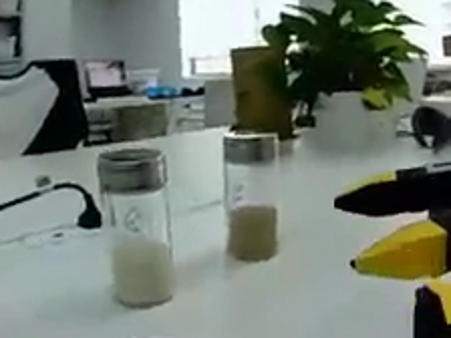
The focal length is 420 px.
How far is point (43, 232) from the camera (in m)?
0.482
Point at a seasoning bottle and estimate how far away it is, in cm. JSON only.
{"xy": [250, 182], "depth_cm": 38.3}
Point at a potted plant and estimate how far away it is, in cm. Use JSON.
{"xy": [349, 53], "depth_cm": 88.5}
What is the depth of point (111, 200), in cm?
30.6
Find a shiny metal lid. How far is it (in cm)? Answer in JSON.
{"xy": [125, 172], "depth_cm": 30.3}
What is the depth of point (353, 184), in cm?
62.9
